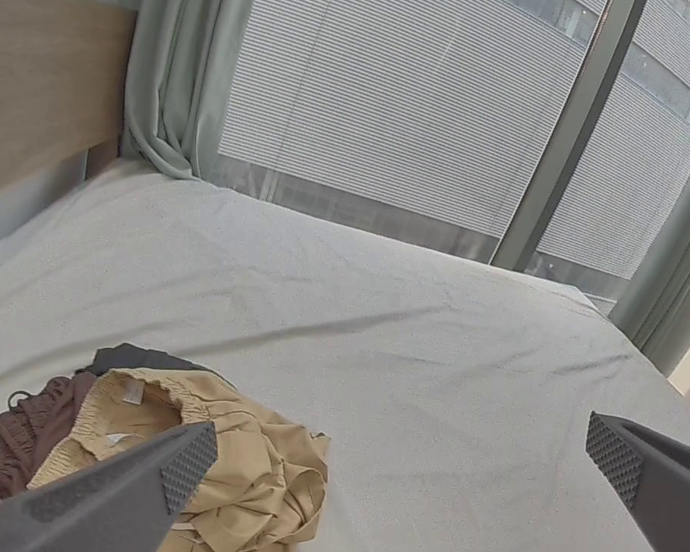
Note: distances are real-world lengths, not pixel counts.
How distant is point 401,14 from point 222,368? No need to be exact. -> 125 cm
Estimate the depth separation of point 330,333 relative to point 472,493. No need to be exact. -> 26 cm
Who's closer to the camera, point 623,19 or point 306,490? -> Point 306,490
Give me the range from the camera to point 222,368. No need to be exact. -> 64 cm
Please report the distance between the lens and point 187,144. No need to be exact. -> 121 cm
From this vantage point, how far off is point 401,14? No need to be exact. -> 118 cm
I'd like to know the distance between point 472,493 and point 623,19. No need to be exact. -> 170 cm
